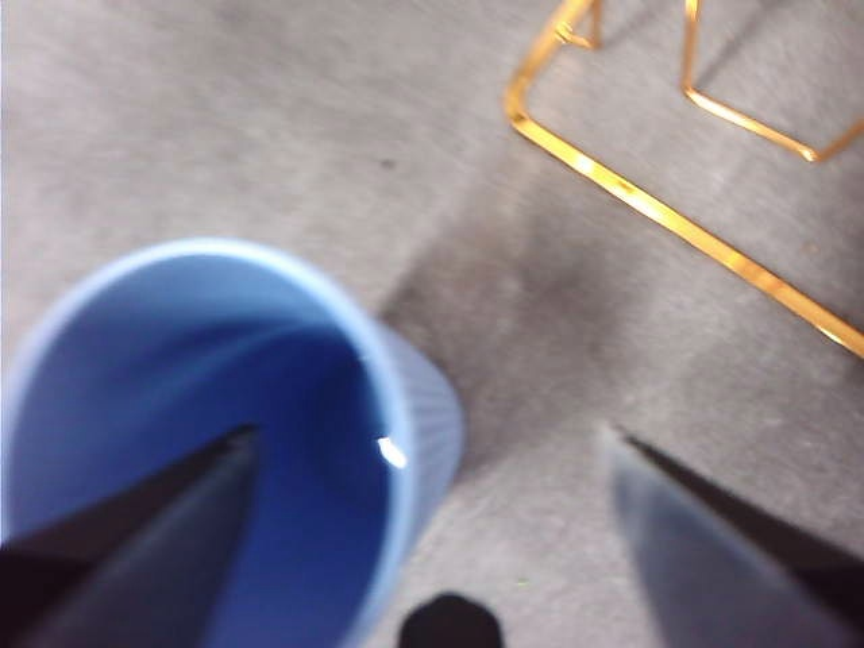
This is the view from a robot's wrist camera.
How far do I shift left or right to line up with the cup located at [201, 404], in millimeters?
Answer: 61 left
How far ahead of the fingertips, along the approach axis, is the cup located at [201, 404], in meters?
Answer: 0.023
